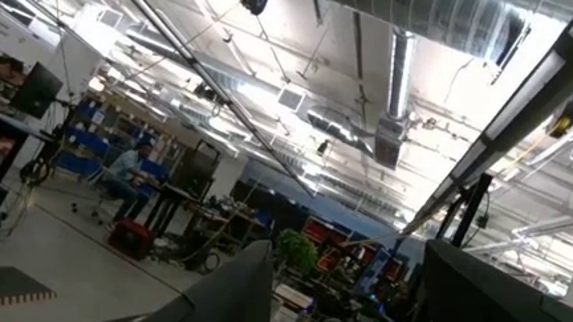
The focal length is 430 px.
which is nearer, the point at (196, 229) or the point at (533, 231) The point at (533, 231)
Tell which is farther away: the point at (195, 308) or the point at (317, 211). The point at (317, 211)
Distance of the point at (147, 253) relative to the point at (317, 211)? 2.28 m
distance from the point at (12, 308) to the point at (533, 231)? 5.07 m
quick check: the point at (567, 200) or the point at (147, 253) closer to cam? The point at (567, 200)
